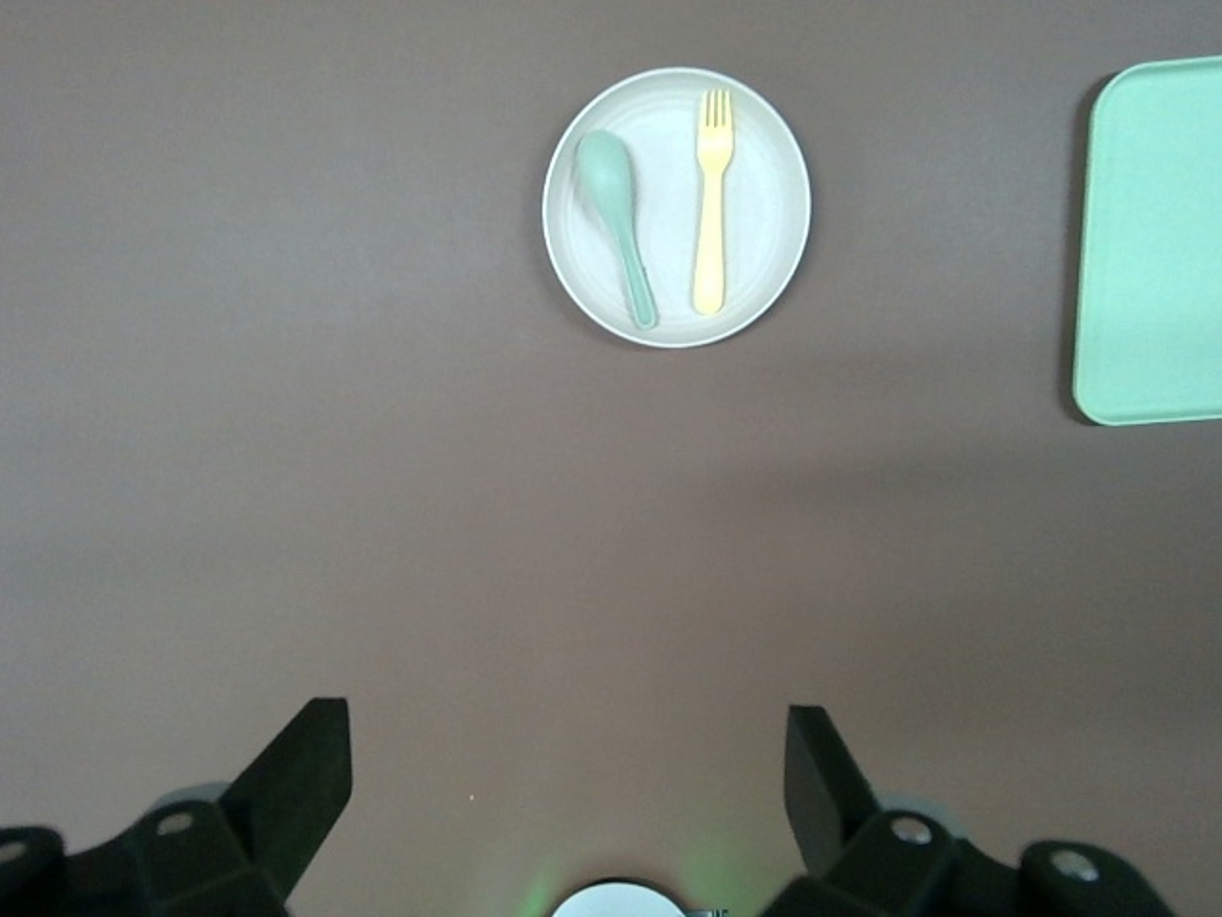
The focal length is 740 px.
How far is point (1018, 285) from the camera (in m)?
0.577
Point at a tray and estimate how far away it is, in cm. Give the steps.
Location: (1156, 239)
Edge pixels: (1146, 63), (1146, 423)
Span in the image = 423 - 63 = 360 px
True span ~ 26.7 cm
Depth = focal length * true span / span in the image = 740 * 26.7 / 360 = 54.9 cm
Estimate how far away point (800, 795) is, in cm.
13.8
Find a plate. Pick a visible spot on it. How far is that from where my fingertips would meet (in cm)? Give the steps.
Where the fingertips would meet: pixel (570, 746), depth ~ 16.4 cm
Plate: pixel (770, 211), depth ~ 56.7 cm
Forward = object depth - fingertip depth = 56.7 - 16.4 = 40.3 cm
Right of the fingertips ~ 12.8 cm
Down from the fingertips ~ -25.9 cm
Straight-line distance = sqrt(forward**2 + right**2 + down**2) = sqrt(40.3**2 + 12.8**2 + (-25.9)**2) = 49.6 cm
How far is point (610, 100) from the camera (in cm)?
54.9
